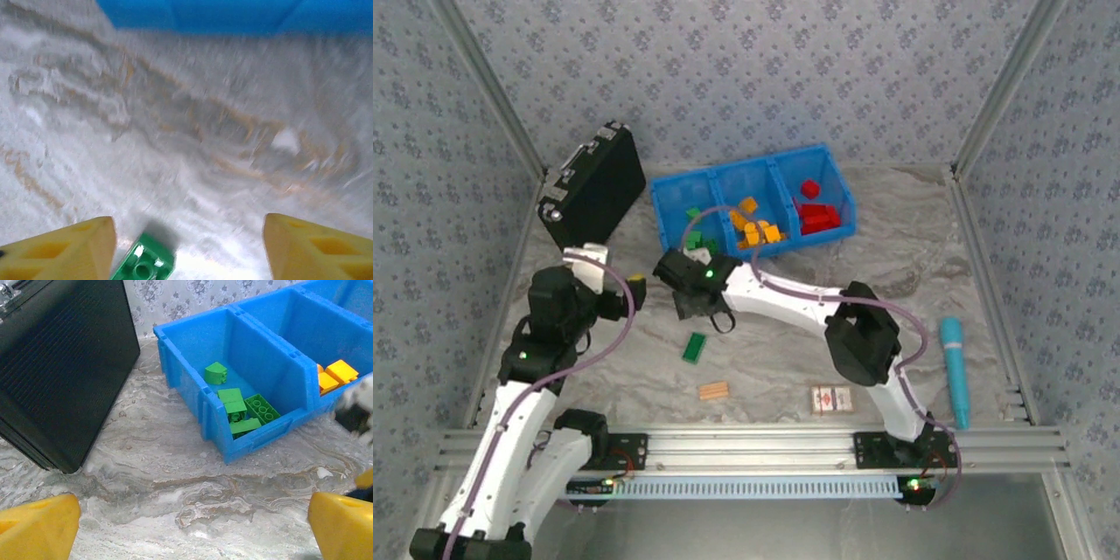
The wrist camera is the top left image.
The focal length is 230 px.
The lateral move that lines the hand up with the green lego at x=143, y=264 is 3.1 centimeters to the left.
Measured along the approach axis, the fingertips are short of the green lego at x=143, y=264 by 3.5 centimeters.
